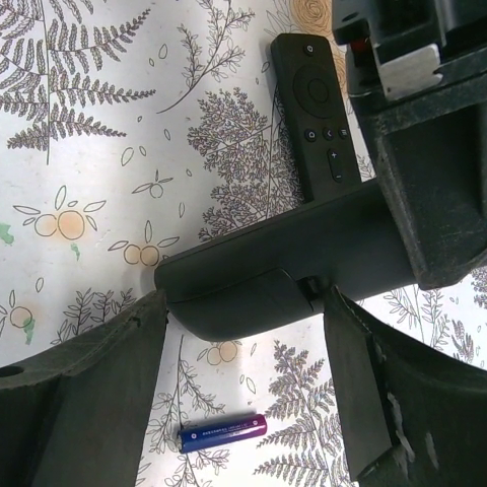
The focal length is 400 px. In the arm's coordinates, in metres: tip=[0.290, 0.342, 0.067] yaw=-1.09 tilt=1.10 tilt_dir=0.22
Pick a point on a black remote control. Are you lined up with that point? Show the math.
Black remote control: at (302, 58)
Going straight down, the gripper lands at: (240, 299)
Gap right in the picture: about 0.052 m
Gap up in the picture: about 0.136 m
Picture right, in the arm's axes = (cos(yaw), sin(yaw)) = (cos(-1.09), sin(-1.09)) = (0.462, -0.887)
Picture up, in the arm's axes = (-sin(yaw), cos(yaw)) = (0.887, 0.462)
Move = gap right * picture right + gap up * picture up = 0.052 * (0.462, -0.887) + 0.136 * (0.887, 0.462) = (0.145, 0.017) m
New position = tip + move = (0.290, 0.342) + (0.145, 0.017) = (0.435, 0.359) m
Distance to move = sqrt(0.145^2 + 0.017^2) = 0.146 m
Lined up (within 0.02 m)? 0.146 >= 0.02, so no
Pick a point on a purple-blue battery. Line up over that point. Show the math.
Purple-blue battery: at (221, 433)
Going straight down, the gripper lands at: (240, 299)
Gap right in the picture: about 0.011 m (measured parallel to the ground, though from here the point appears left of the landing spot)
Gap up in the picture: about -0.060 m
Picture right, in the arm's axes = (cos(yaw), sin(yaw)) = (cos(-1.09), sin(-1.09)) = (0.462, -0.887)
Picture up, in the arm's axes = (-sin(yaw), cos(yaw)) = (0.887, 0.462)
Move = gap right * picture right + gap up * picture up = 0.011 * (0.462, -0.887) + (-0.060) * (0.887, 0.462) = (-0.048, -0.037) m
New position = tip + move = (0.290, 0.342) + (-0.048, -0.037) = (0.242, 0.305) m
Distance to move = sqrt((-0.048)^2 + (-0.037)^2) = 0.061 m
Lined up to begin with (within 0.02 m)? 0.061 >= 0.02, so no
